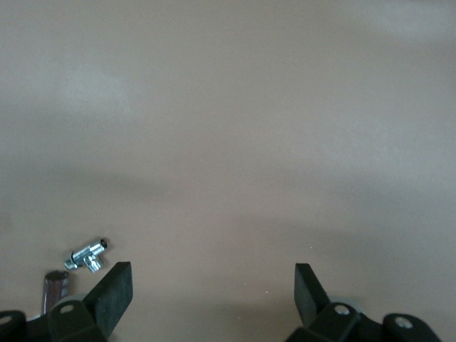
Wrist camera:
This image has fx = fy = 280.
Operator: left/right distance from the fingertips to the chrome fitting near (86, 256)
(Unit: cm)
Robot: Roughly 19.2 cm to the left for the chrome fitting near (86, 256).
Operator: What's the range from the camera to the chrome fitting near (86, 256), in cm?
Robot: The camera is 38.5 cm from the chrome fitting near (86, 256).
